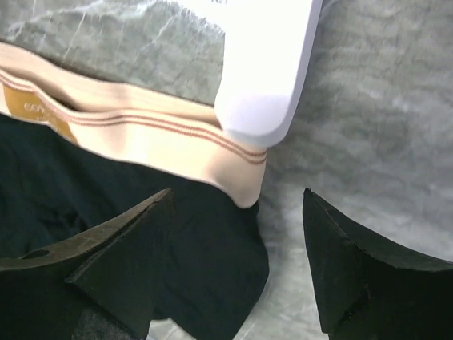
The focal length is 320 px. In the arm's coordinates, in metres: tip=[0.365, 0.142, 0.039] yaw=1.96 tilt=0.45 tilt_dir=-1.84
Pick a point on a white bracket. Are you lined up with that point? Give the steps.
White bracket: pixel (274, 3)
Spot straight below the gripper: (249, 177)
Gap right in the image ~ 0.014 m
Gap up in the image ~ 0.084 m
Image right, in the arm's axes = (cos(yaw), sin(yaw)) = (cos(1.96), sin(1.96)) = (-0.379, 0.925)
Image up, in the arm's axes = (-sin(yaw), cos(yaw)) = (-0.925, -0.379)
Move = gap right * image right + gap up * image up = 0.014 * (-0.379, 0.925) + 0.084 * (-0.925, -0.379) = (-0.083, -0.019) m
Target = tip + move = (0.365, 0.142) + (-0.083, -0.019) = (0.282, 0.123) m
Length of the move = sqrt((-0.083)**2 + (-0.019)**2) = 0.085 m
Lined up (within 0.02 m)? 0.085 >= 0.02, so no
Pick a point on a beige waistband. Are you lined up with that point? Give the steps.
Beige waistband: pixel (128, 123)
Spot straight below the gripper: (249, 177)
Gap right in the image ~ -0.076 m
Gap up in the image ~ 0.014 m
Image right, in the arm's axes = (cos(yaw), sin(yaw)) = (cos(1.96), sin(1.96)) = (-0.379, 0.925)
Image up, in the arm's axes = (-sin(yaw), cos(yaw)) = (-0.925, -0.379)
Move = gap right * image right + gap up * image up = -0.076 * (-0.379, 0.925) + 0.014 * (-0.925, -0.379) = (0.016, -0.076) m
Target = tip + move = (0.365, 0.142) + (0.016, -0.076) = (0.381, 0.066) m
Length of the move = sqrt(0.016**2 + (-0.076)**2) = 0.078 m
Lined up (within 0.02 m)? 0.078 >= 0.02, so no
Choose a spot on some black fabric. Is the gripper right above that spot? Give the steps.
Black fabric: pixel (50, 190)
Spot straight below the gripper: (249, 177)
Gap right in the image ~ -0.162 m
Gap up in the image ~ -0.056 m
Image right, in the arm's axes = (cos(yaw), sin(yaw)) = (cos(1.96), sin(1.96)) = (-0.379, 0.925)
Image up, in the arm's axes = (-sin(yaw), cos(yaw)) = (-0.925, -0.379)
Move = gap right * image right + gap up * image up = -0.162 * (-0.379, 0.925) + (-0.056) * (-0.925, -0.379) = (0.113, -0.129) m
Target = tip + move = (0.365, 0.142) + (0.113, -0.129) = (0.478, 0.013) m
Length of the move = sqrt(0.113**2 + (-0.129)**2) = 0.171 m
Lined up (within 0.02 m)? 0.171 >= 0.02, so no
